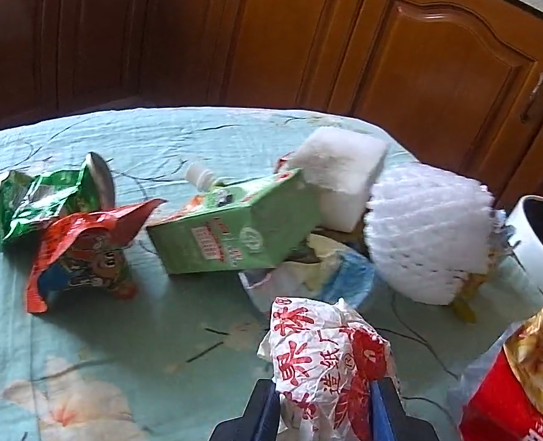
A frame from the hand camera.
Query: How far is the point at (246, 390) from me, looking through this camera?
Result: 163 millimetres
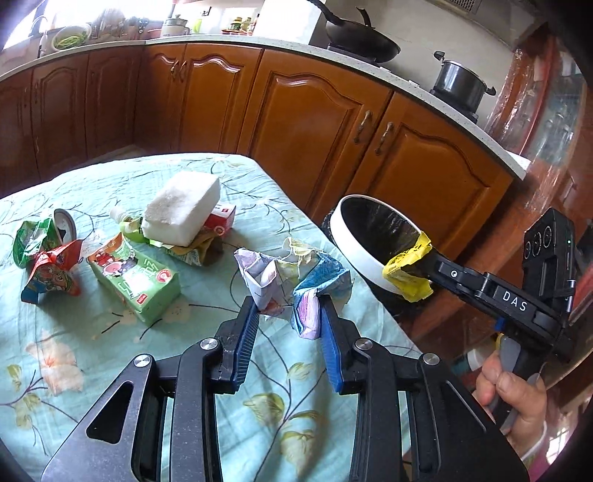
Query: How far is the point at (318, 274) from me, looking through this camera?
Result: 110 millimetres
